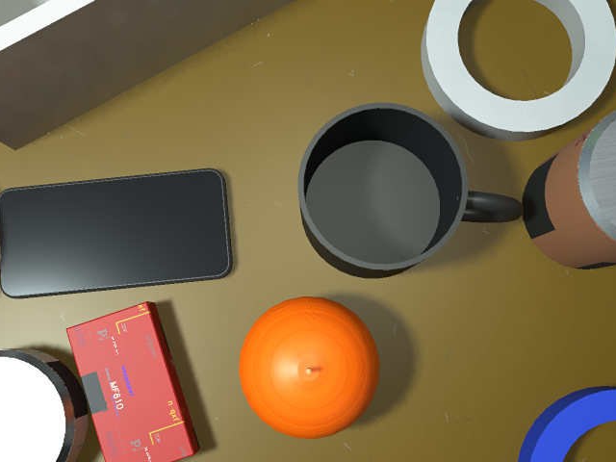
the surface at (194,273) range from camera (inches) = 18.3
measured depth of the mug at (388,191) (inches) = 18.7
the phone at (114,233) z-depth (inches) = 18.5
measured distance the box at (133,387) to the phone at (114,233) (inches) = 3.7
